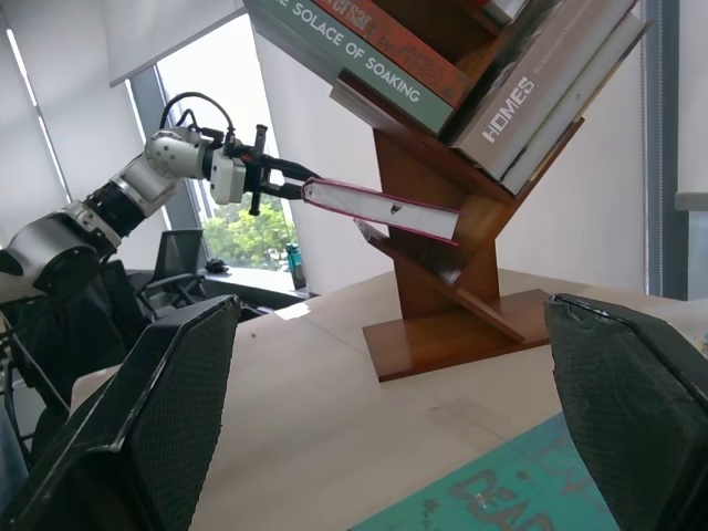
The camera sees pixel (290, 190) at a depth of forty-six centimetres.
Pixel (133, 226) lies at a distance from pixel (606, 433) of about fifty-one centimetres.
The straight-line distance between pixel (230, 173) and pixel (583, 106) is thirty-seven centimetres.
